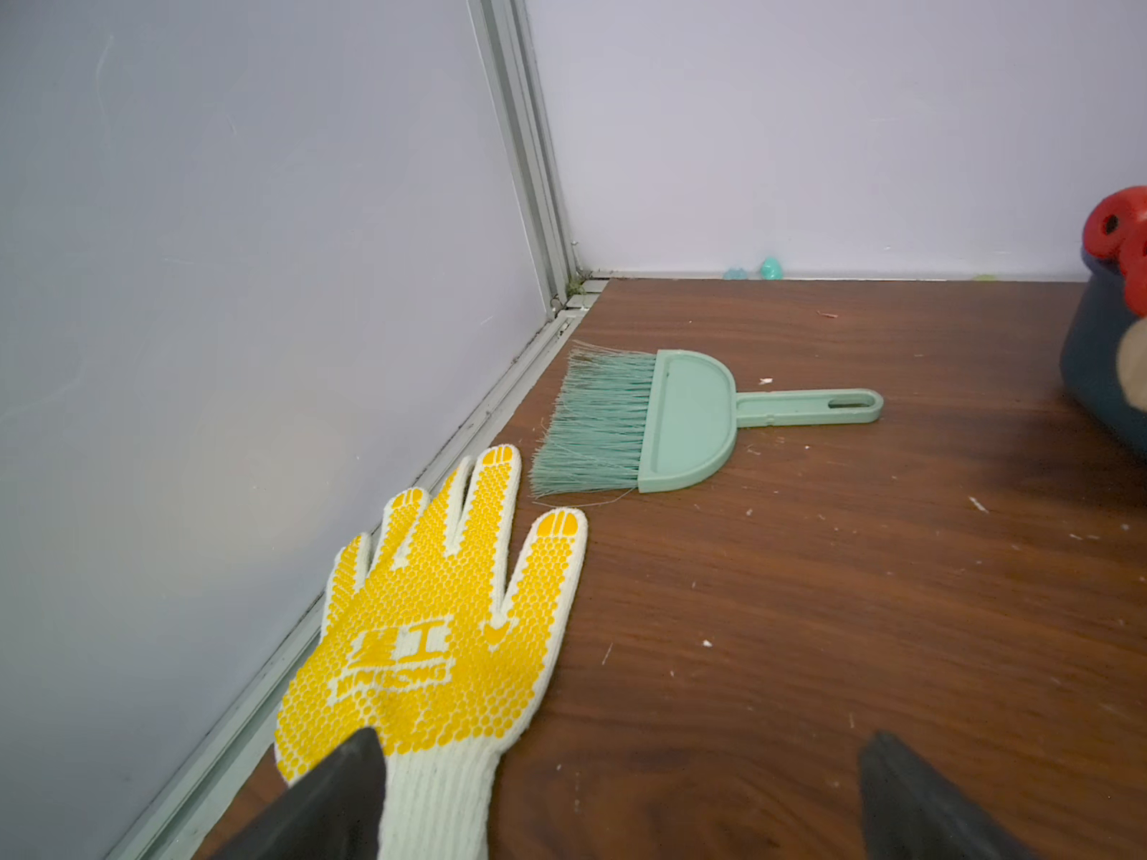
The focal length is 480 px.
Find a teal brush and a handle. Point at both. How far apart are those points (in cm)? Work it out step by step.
Teal brush: at (650, 416), depth: about 29.3 cm
Handle: at (827, 404), depth: about 28.7 cm
Offset across the image: about 10.5 cm
Depth offset = 29.3 - 28.7 = 0.6 cm
Total distance = sqrt(offset across the image^2 + depth offset^2) = sqrt(10.5^2 + 0.6^2) = 10.5 cm
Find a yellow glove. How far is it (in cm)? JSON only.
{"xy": [431, 661], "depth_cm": 20.5}
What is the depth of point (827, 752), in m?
0.167
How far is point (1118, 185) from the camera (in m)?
0.323
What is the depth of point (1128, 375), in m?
0.172
